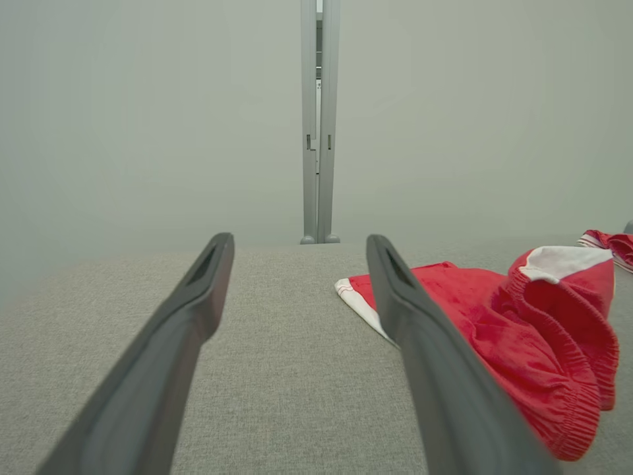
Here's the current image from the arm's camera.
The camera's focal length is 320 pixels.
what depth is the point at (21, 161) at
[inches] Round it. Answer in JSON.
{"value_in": 27}

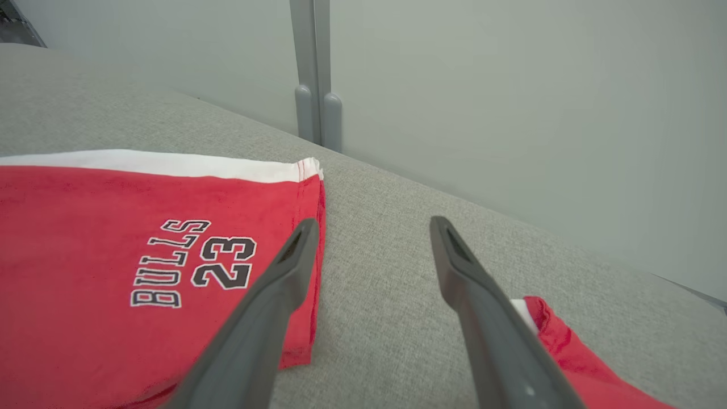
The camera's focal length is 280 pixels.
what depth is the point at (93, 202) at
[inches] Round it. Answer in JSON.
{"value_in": 8}

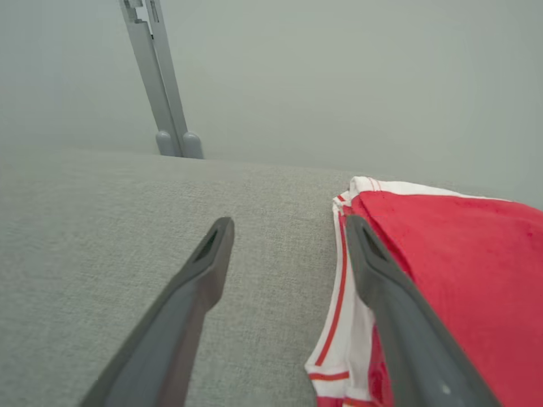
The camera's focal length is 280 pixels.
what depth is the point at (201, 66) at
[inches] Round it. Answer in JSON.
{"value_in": 23}

